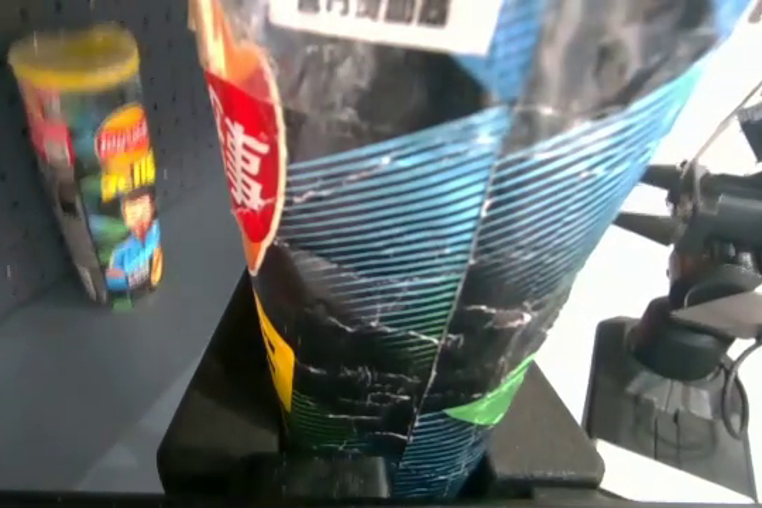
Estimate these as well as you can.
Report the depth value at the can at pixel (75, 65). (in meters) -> 0.270 m
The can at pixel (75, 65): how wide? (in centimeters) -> 7.3 cm
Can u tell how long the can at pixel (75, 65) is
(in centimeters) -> 20.3 cm
